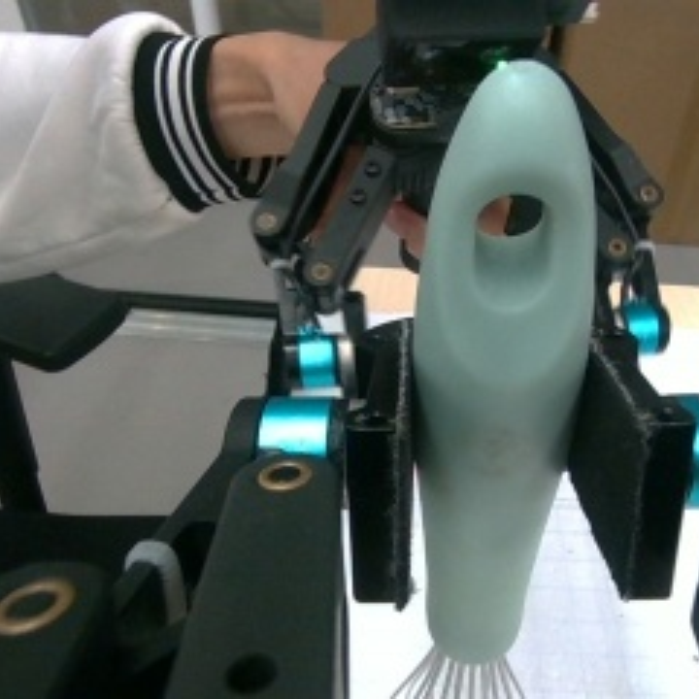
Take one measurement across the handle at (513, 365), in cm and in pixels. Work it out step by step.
Real size ~ 2.4 cm
Endpoints: (414, 354), (584, 373)
Apparent size = sqrt((584 - 414)**2 + (373 - 354)**2) = 171 px
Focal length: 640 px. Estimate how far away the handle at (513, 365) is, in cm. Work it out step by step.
Distance = focal length * real size / apparent size = 640 * 2.4 / 171 = 9.0 cm
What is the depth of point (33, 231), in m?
0.350
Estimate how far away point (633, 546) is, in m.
0.079
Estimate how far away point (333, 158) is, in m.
0.190
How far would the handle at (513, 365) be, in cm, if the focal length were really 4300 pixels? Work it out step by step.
Distance = focal length * real size / apparent size = 4300 * 2.4 / 171 = 60.4 cm
